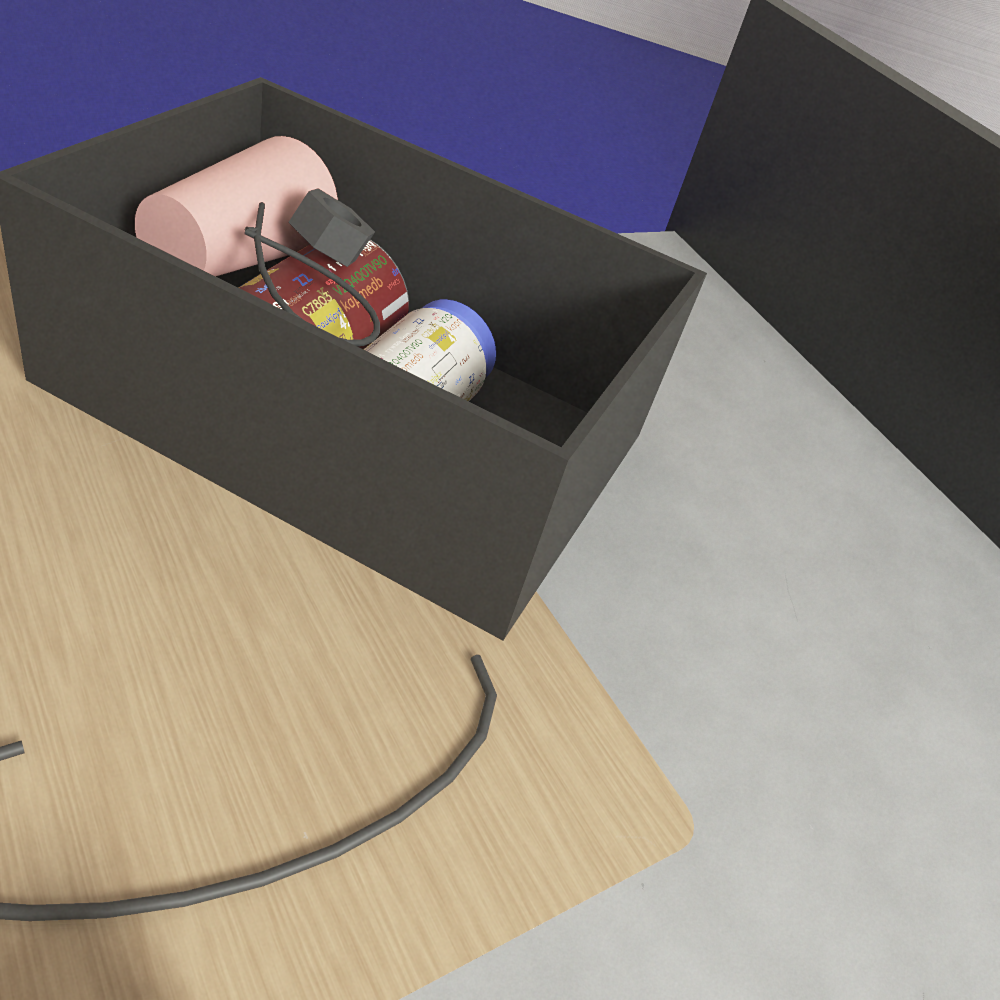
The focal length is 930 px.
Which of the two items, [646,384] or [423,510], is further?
[646,384]

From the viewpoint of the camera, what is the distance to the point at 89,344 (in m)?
0.467

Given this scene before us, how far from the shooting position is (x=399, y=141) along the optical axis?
54.8 cm

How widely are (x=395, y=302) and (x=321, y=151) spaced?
0.378 ft

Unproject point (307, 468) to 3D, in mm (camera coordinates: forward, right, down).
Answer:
(445, -92, -15)

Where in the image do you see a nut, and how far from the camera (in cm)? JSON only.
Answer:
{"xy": [331, 227], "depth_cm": 48.9}

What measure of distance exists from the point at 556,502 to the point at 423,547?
0.254 feet

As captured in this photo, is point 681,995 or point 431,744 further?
point 431,744

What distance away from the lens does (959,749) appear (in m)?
0.467

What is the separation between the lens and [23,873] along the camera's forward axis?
1.085ft

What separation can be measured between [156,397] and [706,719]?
315 millimetres

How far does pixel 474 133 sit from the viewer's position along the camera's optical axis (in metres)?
2.549

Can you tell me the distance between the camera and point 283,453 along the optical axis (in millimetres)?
447

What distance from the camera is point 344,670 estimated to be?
1.380 feet

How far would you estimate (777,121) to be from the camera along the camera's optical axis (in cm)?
69.8

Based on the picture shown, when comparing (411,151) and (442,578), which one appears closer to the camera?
(442,578)

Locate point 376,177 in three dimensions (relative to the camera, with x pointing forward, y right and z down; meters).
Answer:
(0.567, -0.076, -0.197)

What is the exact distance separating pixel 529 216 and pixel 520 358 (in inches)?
3.70
